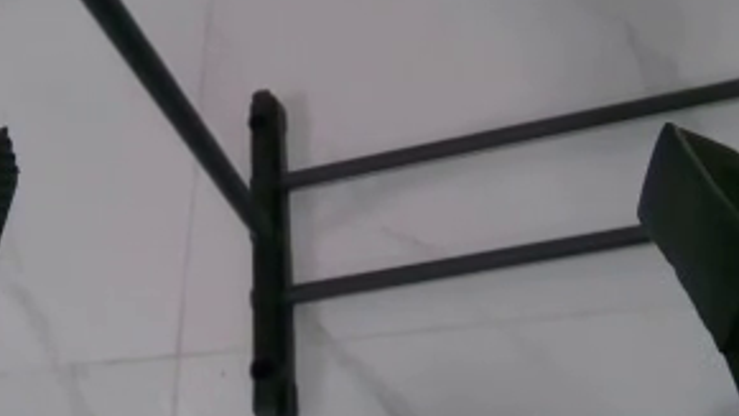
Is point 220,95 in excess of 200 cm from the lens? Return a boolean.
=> false
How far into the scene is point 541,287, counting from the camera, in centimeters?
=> 81.5 cm
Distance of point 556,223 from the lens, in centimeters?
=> 84.6 cm
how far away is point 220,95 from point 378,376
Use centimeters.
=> 42.8 cm
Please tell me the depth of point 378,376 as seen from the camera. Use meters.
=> 0.805 m
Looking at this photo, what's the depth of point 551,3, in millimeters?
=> 989 mm
